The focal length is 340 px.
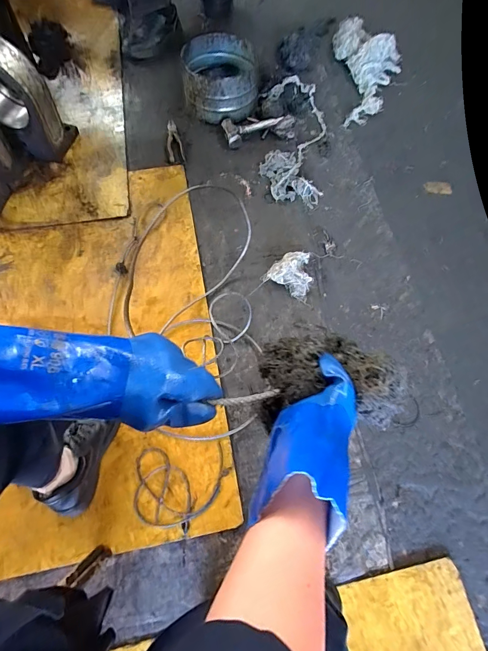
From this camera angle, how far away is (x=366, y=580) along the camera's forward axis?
2.323ft

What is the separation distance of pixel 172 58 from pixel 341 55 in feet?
2.17

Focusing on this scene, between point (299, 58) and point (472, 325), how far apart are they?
119.8cm

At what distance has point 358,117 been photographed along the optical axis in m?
1.23

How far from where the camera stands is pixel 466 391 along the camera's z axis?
870mm

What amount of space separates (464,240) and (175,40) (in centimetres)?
132.8

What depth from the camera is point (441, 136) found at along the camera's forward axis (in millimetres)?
1223

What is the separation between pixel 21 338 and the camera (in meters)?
0.29

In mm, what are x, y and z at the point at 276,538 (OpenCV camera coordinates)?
(27, 173, 280)

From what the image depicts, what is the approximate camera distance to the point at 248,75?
3.687ft

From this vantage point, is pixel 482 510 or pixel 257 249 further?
pixel 257 249

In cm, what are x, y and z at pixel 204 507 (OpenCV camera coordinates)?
(-8.4, 38.9, 73.6)

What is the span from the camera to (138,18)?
132.4 centimetres

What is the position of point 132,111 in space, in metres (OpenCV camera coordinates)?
(-0.406, -0.778, 1.250)

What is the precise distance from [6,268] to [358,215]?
106.4cm

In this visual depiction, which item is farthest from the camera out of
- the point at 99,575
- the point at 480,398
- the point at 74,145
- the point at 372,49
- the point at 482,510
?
the point at 372,49

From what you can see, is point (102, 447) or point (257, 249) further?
point (257, 249)

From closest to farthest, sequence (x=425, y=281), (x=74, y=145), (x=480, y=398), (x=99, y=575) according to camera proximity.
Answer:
(x=99, y=575), (x=480, y=398), (x=425, y=281), (x=74, y=145)

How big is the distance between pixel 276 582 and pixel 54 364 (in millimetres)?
244

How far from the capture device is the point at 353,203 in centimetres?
110.0

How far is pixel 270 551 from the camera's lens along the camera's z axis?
273 mm

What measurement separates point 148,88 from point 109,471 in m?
1.32
